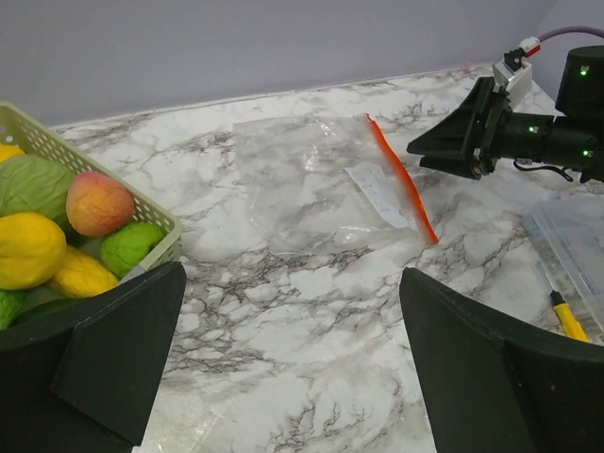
[request] The food seen at (32, 241): left or right of the hand?
[reply] left
[request] Along the gripper's pointing direction, how far is the fingertip plane from the food seen at (32, 241)? [mm] No need to be exact. Don't use digits.
[reply] one hundred twenty-nine millimetres
